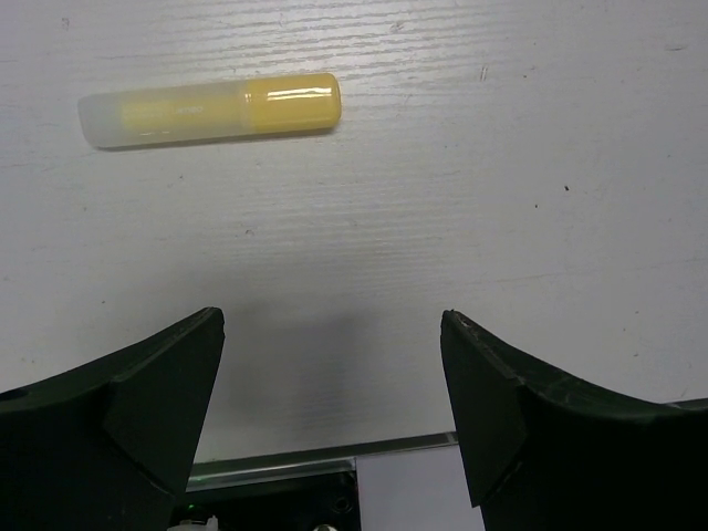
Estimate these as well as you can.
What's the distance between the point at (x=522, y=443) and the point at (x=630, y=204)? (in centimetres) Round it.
21cm
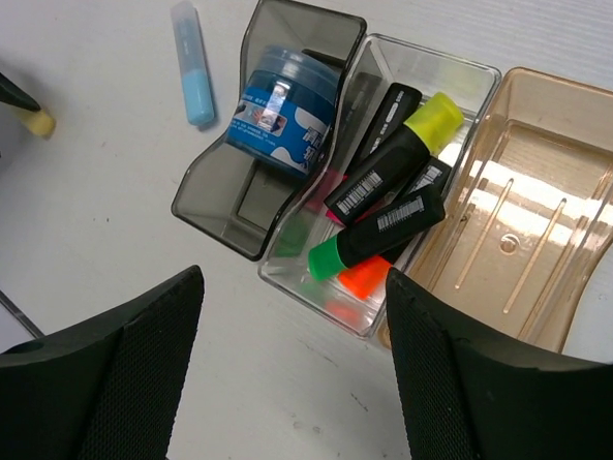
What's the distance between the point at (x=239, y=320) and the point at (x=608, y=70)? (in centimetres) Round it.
30cm
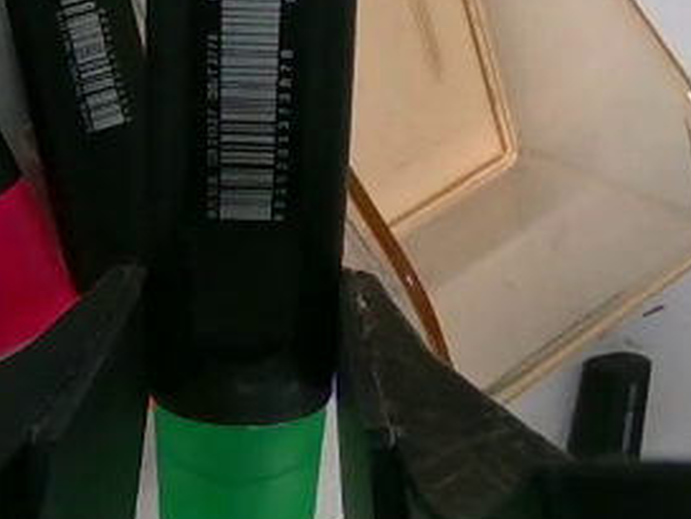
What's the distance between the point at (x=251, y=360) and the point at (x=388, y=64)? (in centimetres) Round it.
13cm
